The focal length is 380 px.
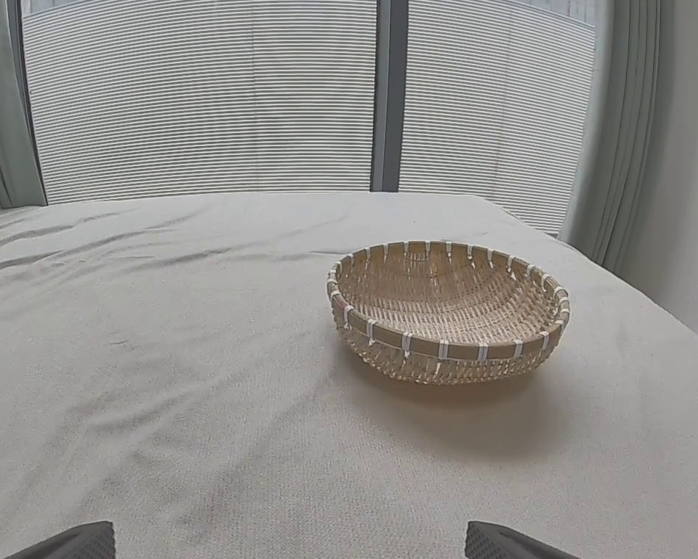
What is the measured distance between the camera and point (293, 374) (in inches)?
14.75

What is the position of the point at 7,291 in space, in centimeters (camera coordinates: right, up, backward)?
(-60.9, -0.1, -52.0)

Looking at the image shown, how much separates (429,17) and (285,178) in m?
0.80

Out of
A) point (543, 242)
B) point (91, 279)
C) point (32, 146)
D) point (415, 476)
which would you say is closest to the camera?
point (415, 476)

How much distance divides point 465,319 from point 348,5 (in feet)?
4.40

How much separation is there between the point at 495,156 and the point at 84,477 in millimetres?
1617

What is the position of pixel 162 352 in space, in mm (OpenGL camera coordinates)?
(-213, -81, -395)

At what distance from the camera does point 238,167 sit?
1437mm

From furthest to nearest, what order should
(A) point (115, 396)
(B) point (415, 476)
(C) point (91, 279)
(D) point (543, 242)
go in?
(D) point (543, 242) → (C) point (91, 279) → (A) point (115, 396) → (B) point (415, 476)

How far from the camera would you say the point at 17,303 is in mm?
483

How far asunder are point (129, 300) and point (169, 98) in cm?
112.2

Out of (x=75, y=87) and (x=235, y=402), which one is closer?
(x=235, y=402)

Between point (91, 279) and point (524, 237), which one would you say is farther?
point (524, 237)

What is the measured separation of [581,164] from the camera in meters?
1.40

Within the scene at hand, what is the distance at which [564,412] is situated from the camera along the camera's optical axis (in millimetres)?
342

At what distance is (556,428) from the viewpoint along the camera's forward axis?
0.32m

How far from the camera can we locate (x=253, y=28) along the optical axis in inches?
49.70

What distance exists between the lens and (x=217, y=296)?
536 mm

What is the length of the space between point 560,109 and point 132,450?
177.6 cm

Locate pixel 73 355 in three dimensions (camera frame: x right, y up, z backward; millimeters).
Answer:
(-330, -84, -375)

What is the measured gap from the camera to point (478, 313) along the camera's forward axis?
497 mm

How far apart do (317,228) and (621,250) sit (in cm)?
141.6

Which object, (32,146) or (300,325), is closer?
(300,325)
